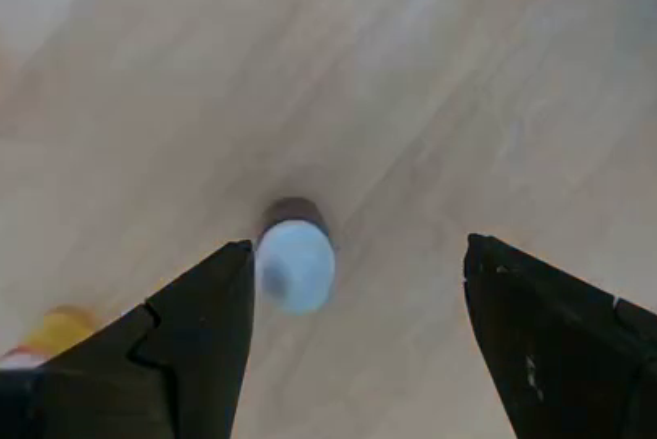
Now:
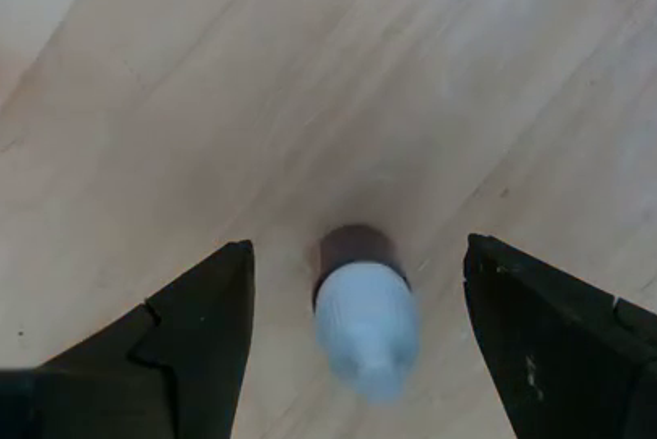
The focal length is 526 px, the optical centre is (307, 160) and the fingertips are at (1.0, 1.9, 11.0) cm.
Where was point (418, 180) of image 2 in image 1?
[344, 163]
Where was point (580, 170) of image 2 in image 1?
[469, 157]
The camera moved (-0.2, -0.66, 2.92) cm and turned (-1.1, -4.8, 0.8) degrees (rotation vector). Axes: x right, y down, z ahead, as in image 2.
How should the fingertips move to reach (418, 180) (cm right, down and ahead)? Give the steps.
Match in image 1: (344, 163)
Lens distortion: small
With the camera's turn undone = (344, 163) rotated by (1.1, 4.8, -0.8) degrees = (389, 152)
Disparity in x = 389 − 418 = -29 px
Pixels from centre = 389 − 307 = 82 px
Depth = (focal length × move right − pixels from centre × move ahead) ÷ disparity = (526 × (-0.2) − 82 × 2.92) ÷ (-29) = (-105.2 − 239.44) ÷ (-29) = -344.64 ÷ (-29) = 11.9 cm
Right of the camera = (x − centre x) × depth ÷ focal length = (418 − 307) × 11.9 ÷ 526 = 2.5 cm
Down from the camera = (y − centre y) × depth ÷ focal length = (180 − 160) × 11.9 ÷ 526 = 0.5 cm
Offset = (right, down, depth) − fingertips = (2.5, 0.5, 11.9) − (1.0, 1.9, 11.0) = (1.5, -1.4, 0.9) cm
Between the fingers? maybe
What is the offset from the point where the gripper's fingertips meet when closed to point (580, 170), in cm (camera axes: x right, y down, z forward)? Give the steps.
Match in image 1: (469, 157)
Lens distortion: small
With the camera's turn undone = (469, 157) rotated by (1.1, 4.8, -0.8) degrees = (519, 144)
Disparity in x = 519 − 580 = -61 px
Pixels from centre = 519 − 307 = 212 px
Depth = (focal length × move right − pixels from centre × move ahead) ÷ disparity = (526 × (-0.2) − 212 × 2.92) ÷ (-61) = (-105.2 − 619.04) ÷ (-61) = -724.24 ÷ (-61) = 11.9 cm
Right of the camera = (x − centre x) × depth ÷ focal length = (580 − 307) × 11.9 ÷ 526 = 6.2 cm
Down from the camera = (y − centre y) × depth ÷ focal length = (170 − 160) × 11.9 ÷ 526 = 0.2 cm
Offset = (right, down, depth) − fingertips = (6.2, 0.2, 11.9) − (1.0, 1.9, 11.0) = (5.2, -1.7, 0.9) cm
Between the fingers? no
